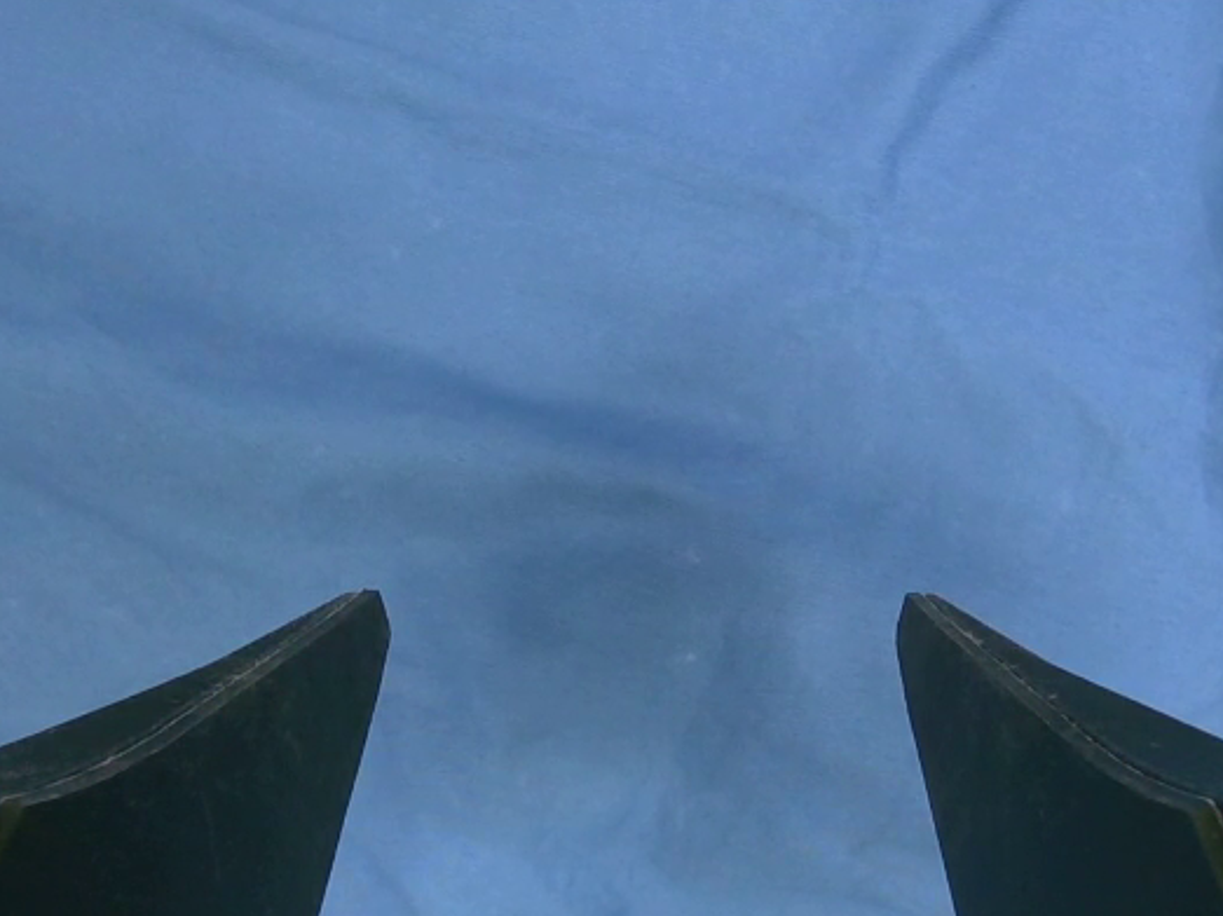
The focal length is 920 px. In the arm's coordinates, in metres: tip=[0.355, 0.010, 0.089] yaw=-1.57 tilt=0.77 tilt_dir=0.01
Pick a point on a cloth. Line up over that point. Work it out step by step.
Cloth: at (673, 279)
Going straight down, the gripper lands at: (654, 548)
Offset right in the image ~ 0.005 m
Offset up in the image ~ 0.062 m
Image right, in the arm's axes = (cos(yaw), sin(yaw)) = (cos(-1.57), sin(-1.57)) = (0.001, -1.000)
Image up, in the arm's axes = (-sin(yaw), cos(yaw)) = (1.000, 0.001)
Move = offset right * image right + offset up * image up = 0.005 * (0.001, -1.000) + 0.062 * (1.000, 0.001) = (0.062, -0.005) m
Target = tip + move = (0.355, 0.010) + (0.062, -0.005) = (0.417, 0.005) m
Length of the move = sqrt(0.062**2 + (-0.005)**2) = 0.062 m
Already lined up (within 0.02 m)? 0.062 >= 0.02, so no
